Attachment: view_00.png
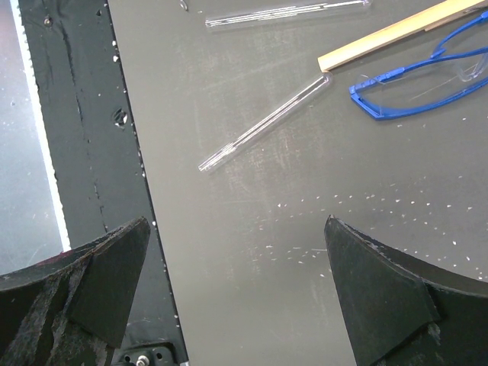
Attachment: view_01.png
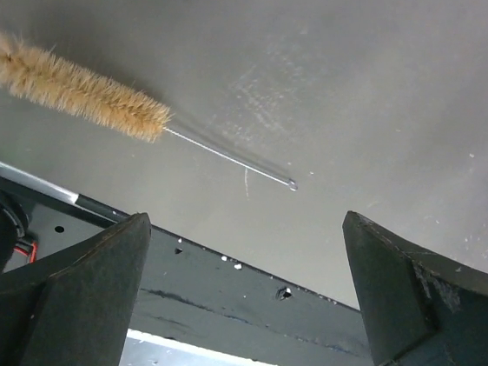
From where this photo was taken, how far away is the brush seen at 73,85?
17.8 cm
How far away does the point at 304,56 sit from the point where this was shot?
20.5 cm
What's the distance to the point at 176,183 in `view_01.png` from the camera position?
24.1 cm
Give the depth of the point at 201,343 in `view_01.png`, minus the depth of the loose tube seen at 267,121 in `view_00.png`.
6.9 cm
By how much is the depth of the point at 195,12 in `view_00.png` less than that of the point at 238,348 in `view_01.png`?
7.5 cm
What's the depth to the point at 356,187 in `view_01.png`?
27.7 cm
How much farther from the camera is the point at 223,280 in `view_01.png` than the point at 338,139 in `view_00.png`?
4.1 cm
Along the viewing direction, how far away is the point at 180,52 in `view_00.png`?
30.5 cm
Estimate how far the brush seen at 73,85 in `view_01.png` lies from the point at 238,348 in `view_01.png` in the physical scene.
31.6 cm
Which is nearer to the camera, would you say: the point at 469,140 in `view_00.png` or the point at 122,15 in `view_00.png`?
The point at 469,140 in `view_00.png`
